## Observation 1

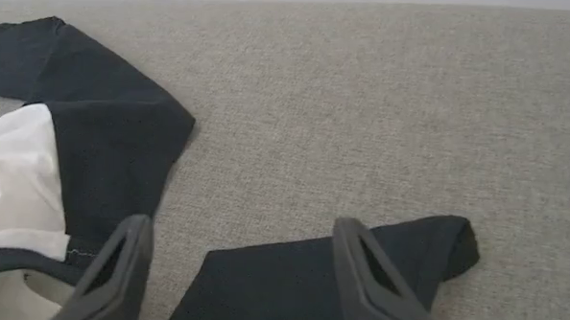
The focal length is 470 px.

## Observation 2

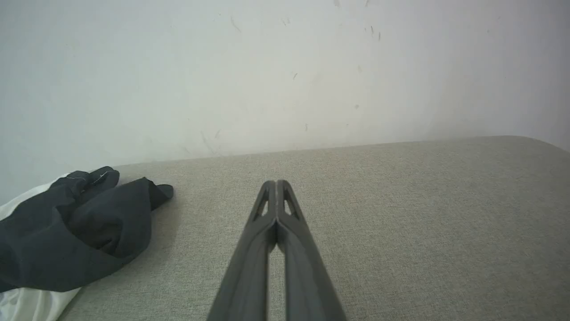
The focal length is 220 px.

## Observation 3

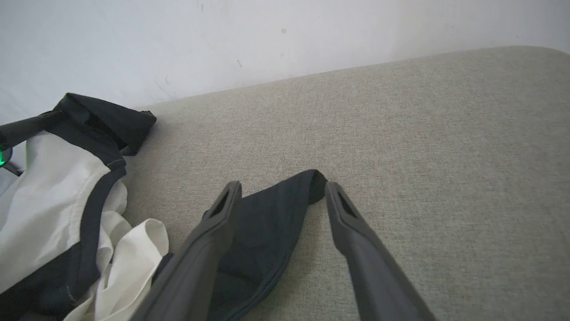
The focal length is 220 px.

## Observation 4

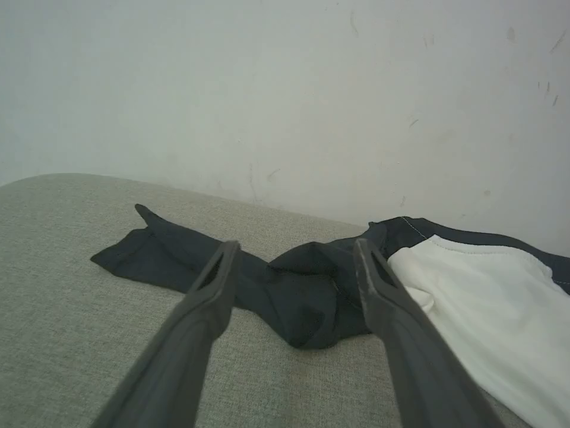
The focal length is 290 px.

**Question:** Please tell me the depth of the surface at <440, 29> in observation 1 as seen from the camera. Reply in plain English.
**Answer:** In camera coordinates, the surface at <440, 29> in observation 1 has a depth of 379 mm.

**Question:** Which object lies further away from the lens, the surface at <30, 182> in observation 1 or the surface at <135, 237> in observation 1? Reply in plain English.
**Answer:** As for the surface at <30, 182> in observation 1 and the surface at <135, 237> in observation 1, the farther away is the surface at <30, 182> in observation 1.

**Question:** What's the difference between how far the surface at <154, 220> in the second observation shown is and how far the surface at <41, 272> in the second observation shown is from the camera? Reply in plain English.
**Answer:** The difference in camera distance, the surface at <154, 220> in the second observation shown minus the surface at <41, 272> in the second observation shown, is 120 mm.

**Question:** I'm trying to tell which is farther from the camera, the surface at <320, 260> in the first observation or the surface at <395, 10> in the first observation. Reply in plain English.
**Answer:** As for the surface at <320, 260> in the first observation and the surface at <395, 10> in the first observation, the farther away is the surface at <395, 10> in the first observation.

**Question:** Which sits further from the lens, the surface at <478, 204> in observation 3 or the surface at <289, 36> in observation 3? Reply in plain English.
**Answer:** Checking the surface at <289, 36> in observation 3 against the surface at <478, 204> in observation 3, the farther from the camera turns out to be the surface at <289, 36> in observation 3.

